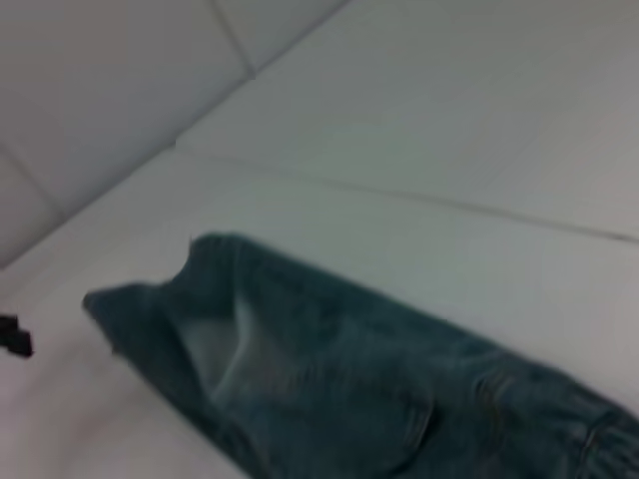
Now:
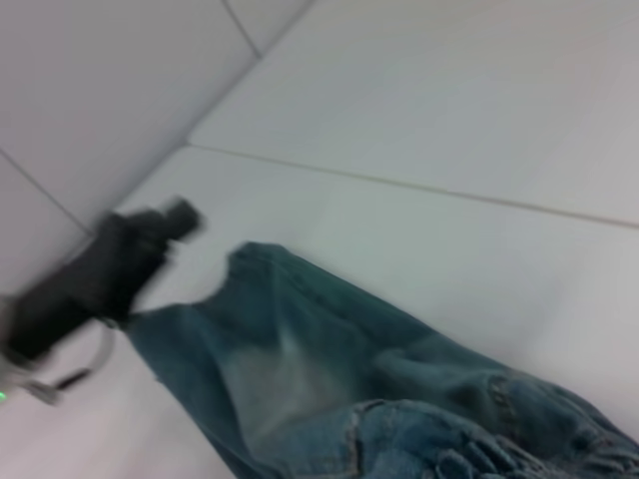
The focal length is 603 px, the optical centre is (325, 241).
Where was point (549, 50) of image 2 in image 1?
[520, 75]
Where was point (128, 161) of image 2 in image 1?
[113, 153]
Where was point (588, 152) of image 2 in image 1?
[546, 164]
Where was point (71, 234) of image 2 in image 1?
[49, 218]
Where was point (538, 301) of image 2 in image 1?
[487, 292]
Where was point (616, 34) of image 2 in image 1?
[582, 64]
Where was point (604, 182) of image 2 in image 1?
[557, 191]
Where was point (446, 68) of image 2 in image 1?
[425, 86]
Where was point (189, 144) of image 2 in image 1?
[175, 142]
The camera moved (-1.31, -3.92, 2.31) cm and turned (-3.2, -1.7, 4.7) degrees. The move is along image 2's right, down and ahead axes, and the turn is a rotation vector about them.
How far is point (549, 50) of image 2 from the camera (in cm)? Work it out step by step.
In image 1: (520, 75)
Lens distortion: small
With the camera's turn undone = (520, 75) rotated by (3.2, 1.7, -4.7) degrees = (528, 20)
Parallax in y = 20 - 50 = -30 px
Pixels from centre = 20 - 241 = -221 px
Depth = (focal length · move down - pixels from centre · move ahead) / parallax = (603 · (-3.92) - (-221) · 2.31) / (-30) = (-2363.76 - (-510.51)) / (-30) = -1853.25 / (-30) = 61.8 cm
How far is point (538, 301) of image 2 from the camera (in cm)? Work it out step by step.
In image 1: (487, 292)
Lens distortion: small
With the camera's turn undone = (487, 292) rotated by (3.2, 1.7, -4.7) degrees = (508, 244)
Parallax in y = 244 - 301 = -57 px
Pixels from centre = 244 - 241 = 3 px
Depth = (focal length · move down - pixels from centre · move ahead) / parallax = (603 · (-3.92) - 3 · 2.31) / (-57) = (-2363.76 - 6.93) / (-57) = -2370.69 / (-57) = 41.6 cm
